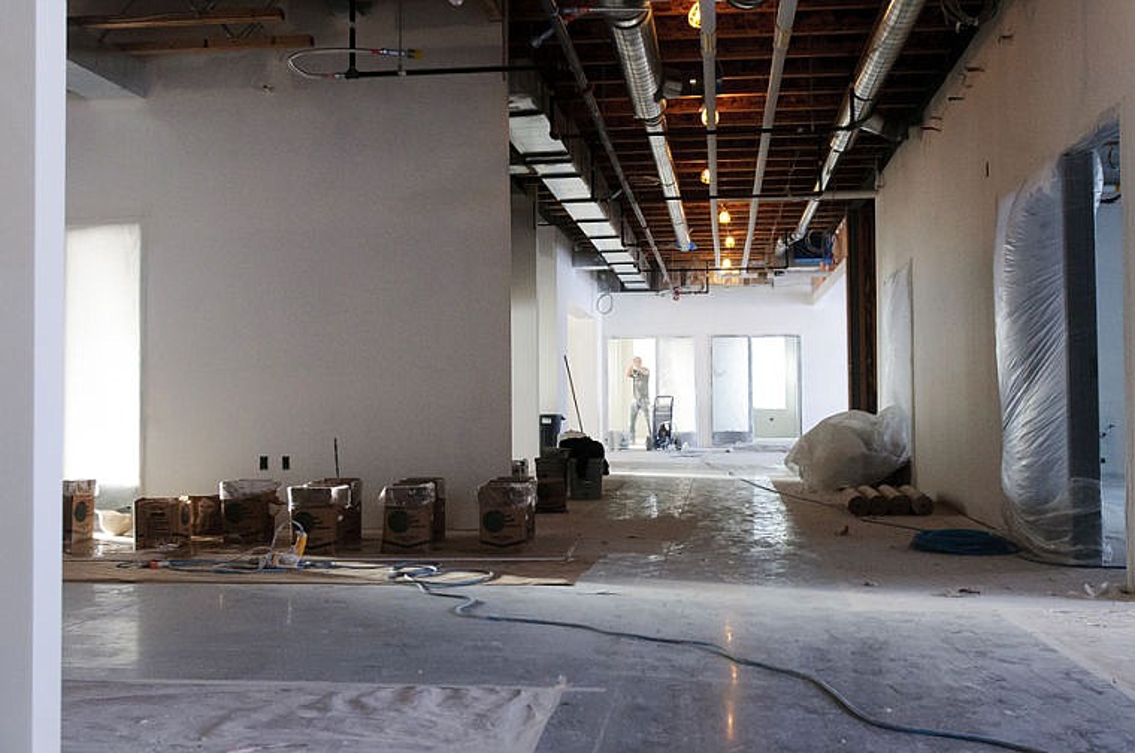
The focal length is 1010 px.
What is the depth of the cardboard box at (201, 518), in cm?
689.8
